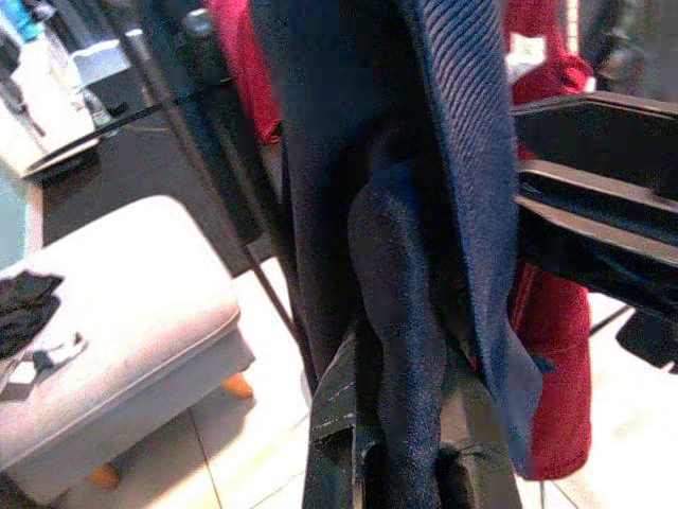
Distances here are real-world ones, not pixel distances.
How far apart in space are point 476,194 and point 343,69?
0.104 feet

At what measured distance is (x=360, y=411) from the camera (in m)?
0.064

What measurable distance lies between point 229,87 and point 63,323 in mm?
797

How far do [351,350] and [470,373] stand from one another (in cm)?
2.0

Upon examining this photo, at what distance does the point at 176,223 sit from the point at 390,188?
0.970m

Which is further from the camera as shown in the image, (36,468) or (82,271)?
(82,271)

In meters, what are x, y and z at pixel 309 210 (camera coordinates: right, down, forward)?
(-0.007, -0.009, 0.090)

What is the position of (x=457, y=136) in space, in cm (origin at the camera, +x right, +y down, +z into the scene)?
(1.6, -1.7, 6.2)

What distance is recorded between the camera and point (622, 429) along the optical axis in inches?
30.97

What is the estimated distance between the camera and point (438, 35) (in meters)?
0.057

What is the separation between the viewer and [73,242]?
967mm

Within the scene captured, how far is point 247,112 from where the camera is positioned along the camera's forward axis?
167 mm

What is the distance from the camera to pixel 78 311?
791mm

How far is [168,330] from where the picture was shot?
0.720m

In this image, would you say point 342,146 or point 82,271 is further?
point 82,271

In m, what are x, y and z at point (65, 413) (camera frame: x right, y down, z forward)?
(-0.431, 0.245, 0.664)

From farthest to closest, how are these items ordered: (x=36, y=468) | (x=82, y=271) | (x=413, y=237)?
(x=82, y=271) > (x=36, y=468) > (x=413, y=237)

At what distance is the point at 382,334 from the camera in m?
0.067

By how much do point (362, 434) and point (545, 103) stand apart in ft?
0.366

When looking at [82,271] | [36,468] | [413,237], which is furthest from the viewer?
[82,271]

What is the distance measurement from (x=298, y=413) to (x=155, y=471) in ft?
1.097

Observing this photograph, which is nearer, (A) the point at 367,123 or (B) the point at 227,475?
(A) the point at 367,123

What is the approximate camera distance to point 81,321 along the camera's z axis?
76.7 centimetres
